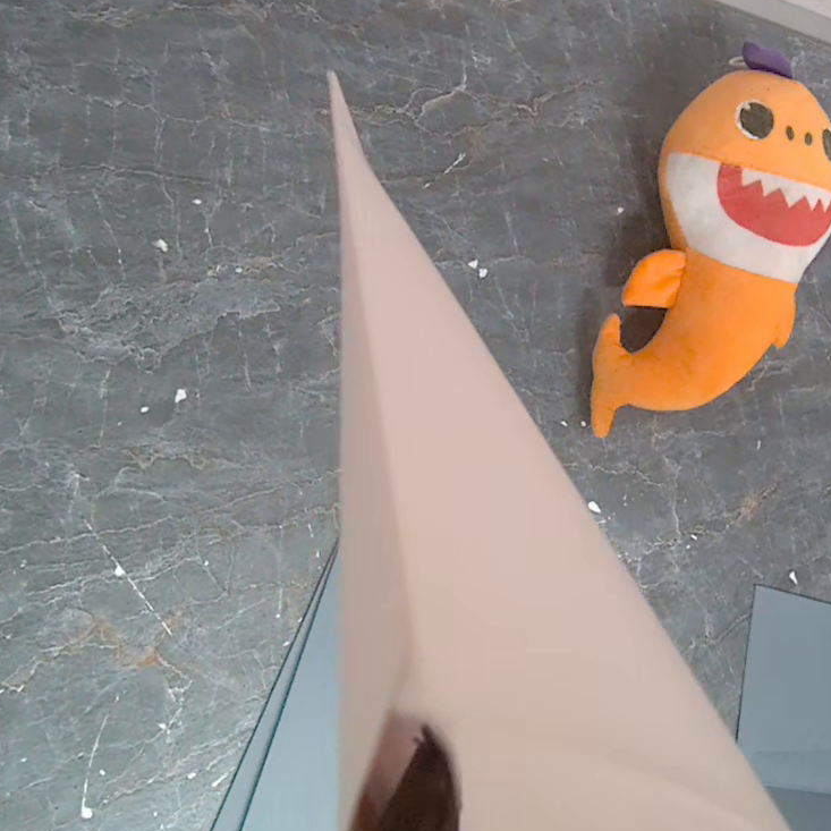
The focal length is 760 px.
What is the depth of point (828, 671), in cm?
51.6
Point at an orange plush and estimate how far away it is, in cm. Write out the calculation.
Position in the image: (748, 149)
Edge pixels: (675, 410), (788, 66)
Size in pixels = √((788 - 675)² + (410 - 66)²) = 362 px
True size ≈ 20.5 cm
Distance from the camera = focal length × true size / size in pixels = 760 × 20.5 / 362 = 43.0 cm
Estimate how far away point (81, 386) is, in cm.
34.7
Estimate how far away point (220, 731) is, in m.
0.353
